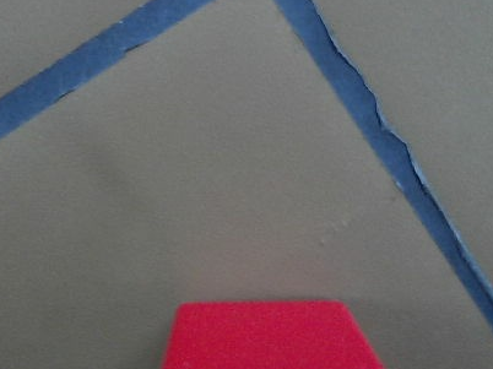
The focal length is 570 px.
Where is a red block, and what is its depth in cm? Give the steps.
Position in the image: (245, 348)
Opposite edges: (167, 349), (370, 349)
Span in pixels = 370 - 167 = 203 px
Physical span ~ 4.9 cm
Distance from the camera = focal length * physical span / span in pixels = 570 * 4.9 / 203 = 13.8 cm
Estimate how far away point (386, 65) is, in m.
0.170
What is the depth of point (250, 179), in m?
0.167
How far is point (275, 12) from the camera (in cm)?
16.8
